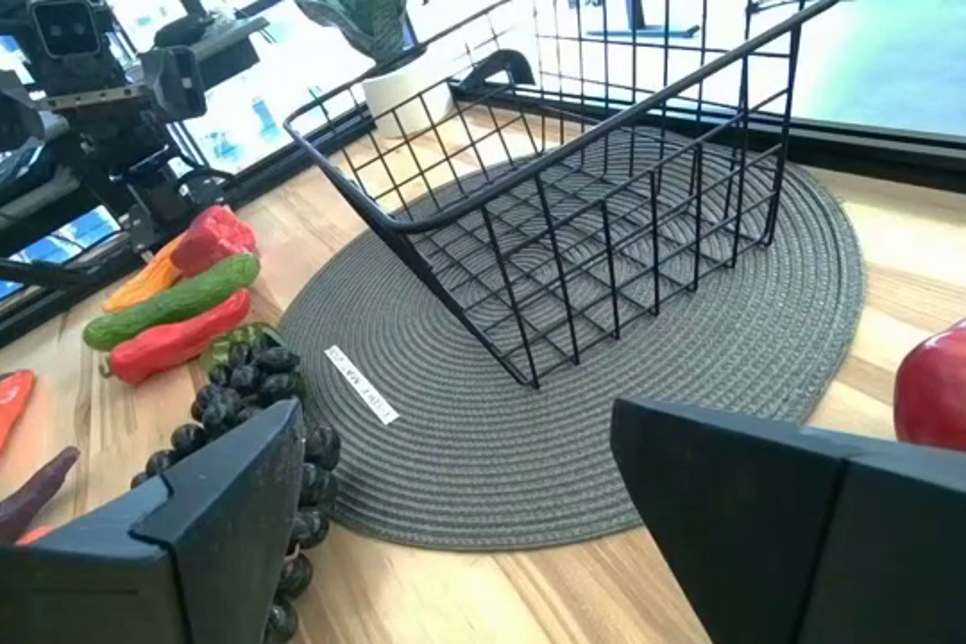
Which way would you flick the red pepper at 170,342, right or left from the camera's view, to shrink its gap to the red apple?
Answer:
Right.
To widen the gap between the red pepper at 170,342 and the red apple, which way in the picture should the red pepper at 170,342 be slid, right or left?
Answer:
Left.
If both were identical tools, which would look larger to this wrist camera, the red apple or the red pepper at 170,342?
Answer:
The red apple.
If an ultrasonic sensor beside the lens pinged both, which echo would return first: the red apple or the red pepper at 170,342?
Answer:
The red apple.
